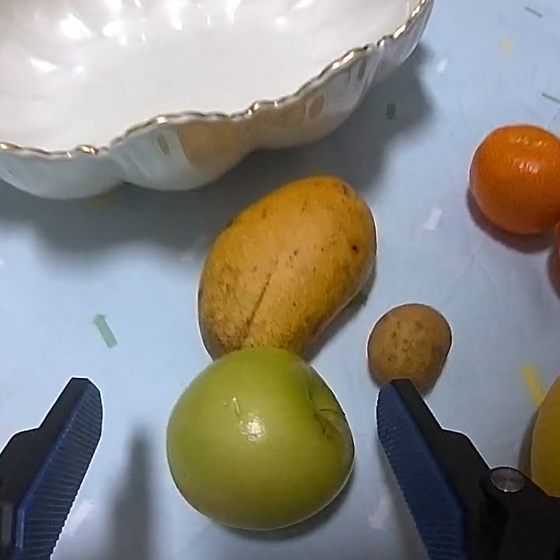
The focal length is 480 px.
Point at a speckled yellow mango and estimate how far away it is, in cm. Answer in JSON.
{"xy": [286, 266], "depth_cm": 14.2}
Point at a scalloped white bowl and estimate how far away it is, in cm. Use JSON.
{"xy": [166, 46], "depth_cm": 28.3}
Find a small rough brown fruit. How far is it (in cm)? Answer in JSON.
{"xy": [408, 344], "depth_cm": 12.9}
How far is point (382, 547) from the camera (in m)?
0.113
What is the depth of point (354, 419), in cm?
13.9
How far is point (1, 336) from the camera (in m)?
0.178
